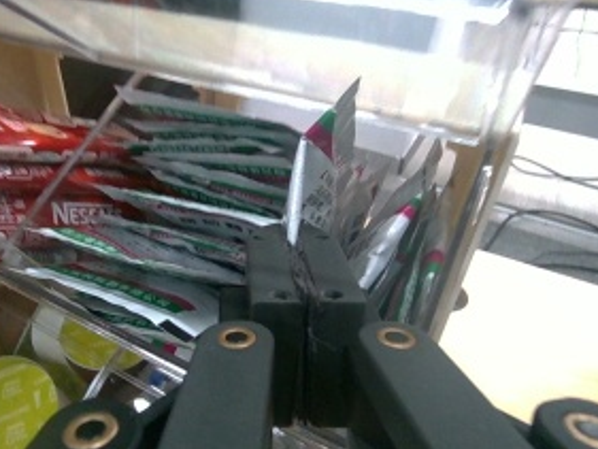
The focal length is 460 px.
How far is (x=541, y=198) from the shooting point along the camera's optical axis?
1845 millimetres

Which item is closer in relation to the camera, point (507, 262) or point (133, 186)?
point (133, 186)

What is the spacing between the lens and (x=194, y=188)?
17.7 centimetres

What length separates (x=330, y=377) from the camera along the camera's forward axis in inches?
3.10

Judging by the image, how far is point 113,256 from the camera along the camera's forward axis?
0.14 m

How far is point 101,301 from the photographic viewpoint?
0.13 meters

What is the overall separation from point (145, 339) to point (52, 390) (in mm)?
132

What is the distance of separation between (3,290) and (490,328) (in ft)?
1.26

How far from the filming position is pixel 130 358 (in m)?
0.24

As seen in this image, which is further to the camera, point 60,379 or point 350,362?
point 60,379

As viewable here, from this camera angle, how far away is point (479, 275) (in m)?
0.47

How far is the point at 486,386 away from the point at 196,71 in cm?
32.5

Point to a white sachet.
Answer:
[324,158]

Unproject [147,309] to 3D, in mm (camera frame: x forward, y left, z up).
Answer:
(132, 45, -25)

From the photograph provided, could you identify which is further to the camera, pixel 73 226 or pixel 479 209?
pixel 73 226

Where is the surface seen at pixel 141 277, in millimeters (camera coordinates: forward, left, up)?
(145, 51, -17)

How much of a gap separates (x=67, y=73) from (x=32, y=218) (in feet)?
0.58

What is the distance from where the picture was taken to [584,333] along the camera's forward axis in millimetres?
424
